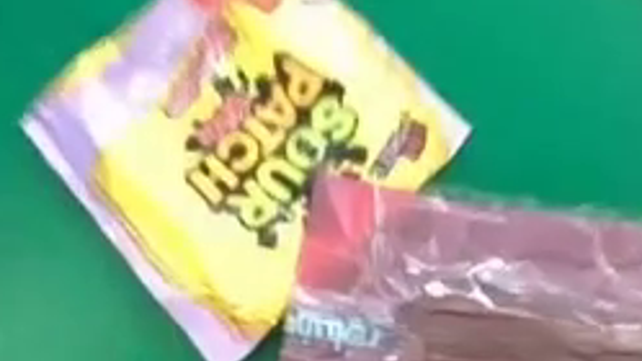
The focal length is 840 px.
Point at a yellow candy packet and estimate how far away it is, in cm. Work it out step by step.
Position in the image: (246, 91)
Opposite edges: (112, 241), (352, 11)
Size in the image = √((352 − 112)² + (241 − 11)²) = 332 px
Real size ≈ 7.6 cm
Distance = focal length × real size / size in the image = 840 × 7.6 / 332 = 19.2 cm
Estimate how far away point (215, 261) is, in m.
0.189
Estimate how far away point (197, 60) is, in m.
0.191
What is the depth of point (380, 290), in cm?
18.7
